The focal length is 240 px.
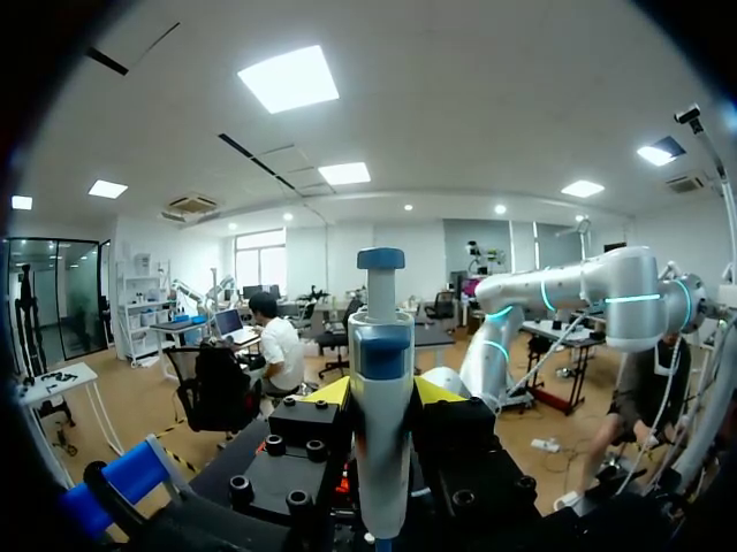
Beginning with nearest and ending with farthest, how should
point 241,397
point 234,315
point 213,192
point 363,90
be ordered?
point 241,397 → point 363,90 → point 234,315 → point 213,192

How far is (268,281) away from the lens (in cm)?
533.3

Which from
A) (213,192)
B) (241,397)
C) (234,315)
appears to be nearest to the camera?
(241,397)

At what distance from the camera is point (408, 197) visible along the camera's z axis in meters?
3.837

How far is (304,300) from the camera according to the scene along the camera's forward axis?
437.9 cm

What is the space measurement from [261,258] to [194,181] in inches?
123.74

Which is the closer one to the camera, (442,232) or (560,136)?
(560,136)

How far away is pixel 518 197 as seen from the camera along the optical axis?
11.507ft

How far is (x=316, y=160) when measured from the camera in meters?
2.520

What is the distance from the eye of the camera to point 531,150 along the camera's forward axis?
80.03 inches

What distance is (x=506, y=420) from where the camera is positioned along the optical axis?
170.4cm

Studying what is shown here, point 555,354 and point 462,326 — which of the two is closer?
point 555,354

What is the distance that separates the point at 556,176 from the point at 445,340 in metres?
2.911

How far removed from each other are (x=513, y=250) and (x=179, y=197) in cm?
684.9

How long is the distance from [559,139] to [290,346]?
321.5 cm

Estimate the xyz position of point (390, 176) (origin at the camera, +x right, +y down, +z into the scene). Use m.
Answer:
(0.153, -1.554, 3.164)

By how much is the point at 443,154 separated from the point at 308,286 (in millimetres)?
3974

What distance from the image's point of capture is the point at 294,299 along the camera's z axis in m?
5.275

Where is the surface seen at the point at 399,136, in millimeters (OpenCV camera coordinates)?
(190, -1517, 2104)

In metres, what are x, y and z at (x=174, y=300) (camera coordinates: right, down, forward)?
(-2.301, 0.145, 2.021)

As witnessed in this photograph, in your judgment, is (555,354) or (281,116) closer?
(281,116)

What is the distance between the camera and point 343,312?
4.137 meters

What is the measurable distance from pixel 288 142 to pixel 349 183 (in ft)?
4.829
